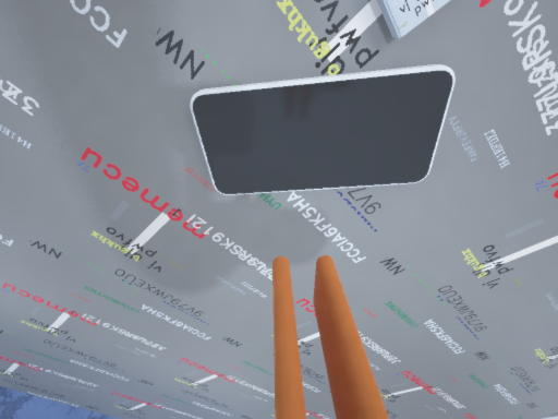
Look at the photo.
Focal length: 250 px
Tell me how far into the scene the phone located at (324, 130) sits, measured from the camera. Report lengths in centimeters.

Close to 16.1 centimeters.

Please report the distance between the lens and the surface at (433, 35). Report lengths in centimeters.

Estimated at 13.6 centimeters.

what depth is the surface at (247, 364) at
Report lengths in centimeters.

It's roughly 39.6 centimeters from the lens.

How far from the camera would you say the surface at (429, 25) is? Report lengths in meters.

Roughly 0.134 meters.

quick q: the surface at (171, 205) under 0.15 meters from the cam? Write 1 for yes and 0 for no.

0

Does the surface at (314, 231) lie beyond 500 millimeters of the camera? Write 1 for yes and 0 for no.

0

